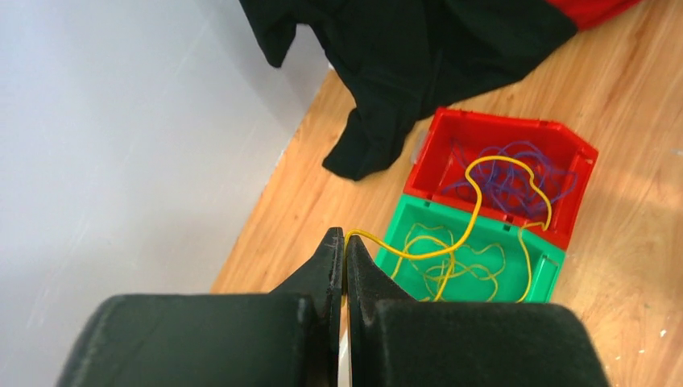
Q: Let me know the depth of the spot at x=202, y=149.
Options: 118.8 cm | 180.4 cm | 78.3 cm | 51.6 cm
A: 51.6 cm
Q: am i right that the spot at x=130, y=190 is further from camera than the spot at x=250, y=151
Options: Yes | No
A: No
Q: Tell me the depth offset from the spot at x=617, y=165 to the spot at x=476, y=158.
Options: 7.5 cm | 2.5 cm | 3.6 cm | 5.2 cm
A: 7.5 cm
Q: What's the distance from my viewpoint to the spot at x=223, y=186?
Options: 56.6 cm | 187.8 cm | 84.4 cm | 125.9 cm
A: 56.6 cm
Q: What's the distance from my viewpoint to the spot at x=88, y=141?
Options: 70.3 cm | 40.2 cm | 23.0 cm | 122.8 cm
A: 40.2 cm
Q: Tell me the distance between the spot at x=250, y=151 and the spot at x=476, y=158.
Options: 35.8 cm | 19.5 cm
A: 35.8 cm
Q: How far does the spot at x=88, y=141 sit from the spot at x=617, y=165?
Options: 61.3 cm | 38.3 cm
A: 61.3 cm
